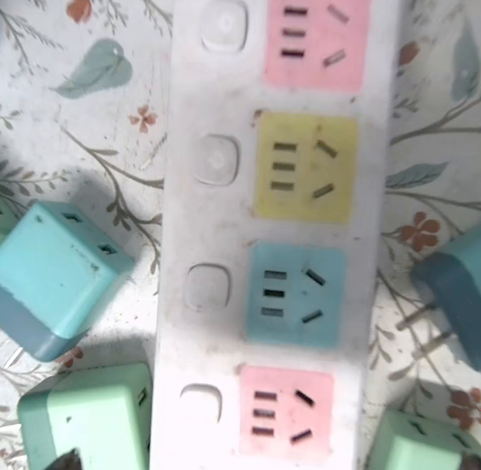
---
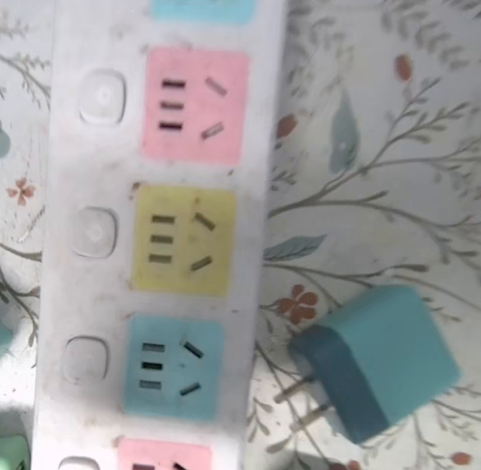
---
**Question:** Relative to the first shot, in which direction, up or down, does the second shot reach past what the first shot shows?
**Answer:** up

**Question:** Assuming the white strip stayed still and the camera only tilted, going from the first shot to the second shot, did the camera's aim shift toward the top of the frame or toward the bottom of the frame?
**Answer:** toward the top of the frame

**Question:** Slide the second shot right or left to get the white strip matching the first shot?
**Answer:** right

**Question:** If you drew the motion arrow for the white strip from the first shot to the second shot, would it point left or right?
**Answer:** left

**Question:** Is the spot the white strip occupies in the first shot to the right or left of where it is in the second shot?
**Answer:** right

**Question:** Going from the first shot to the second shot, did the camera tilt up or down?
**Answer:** up

